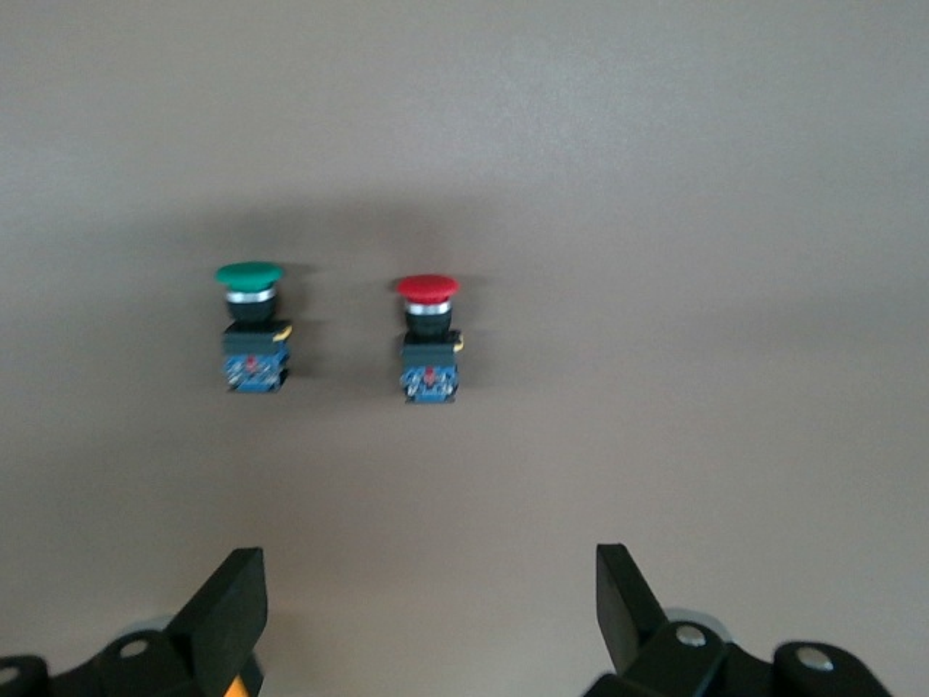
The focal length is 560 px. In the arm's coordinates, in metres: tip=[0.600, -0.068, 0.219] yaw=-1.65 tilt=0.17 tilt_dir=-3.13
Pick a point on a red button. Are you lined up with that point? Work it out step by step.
Red button: pixel (430, 339)
Spot straight below the gripper: (441, 355)
Gap right in the image ≈ -0.008 m
Gap up in the image ≈ 0.009 m
Image right, in the arm's axes = (cos(yaw), sin(yaw)) = (cos(-1.65), sin(-1.65)) = (-0.079, -0.997)
Image up, in the arm's axes = (-sin(yaw), cos(yaw)) = (0.997, -0.079)
Move = gap right × image right + gap up × image up = -0.008 × (-0.079, -0.997) + 0.009 × (0.997, -0.079) = (0.010, 0.007) m
New position = tip + move = (0.600, -0.068) + (0.010, 0.007) = (0.610, -0.061) m
Distance to move = √(0.010² + 0.007²) = 0.012 m
Lined up (within 0.02 m)? 0.012 < 0.02, so yes
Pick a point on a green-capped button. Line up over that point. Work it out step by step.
Green-capped button: pixel (253, 327)
Spot straight below the gripper: (441, 355)
Gap right in the image ≈ -0.120 m
Gap up in the image ≈ 0.018 m
Image right, in the arm's axes = (cos(yaw), sin(yaw)) = (cos(-1.65), sin(-1.65)) = (-0.079, -0.997)
Image up, in the arm's axes = (-sin(yaw), cos(yaw)) = (0.997, -0.079)
Move = gap right × image right + gap up × image up = -0.120 × (-0.079, -0.997) + 0.018 × (0.997, -0.079) = (0.027, 0.118) m
New position = tip + move = (0.600, -0.068) + (0.027, 0.118) = (0.627, 0.050) m
Distance to move = √(0.027² + 0.118²) = 0.121 m
Lined up before moving (within 0.02 m)? 0.121 ≥ 0.02, so no
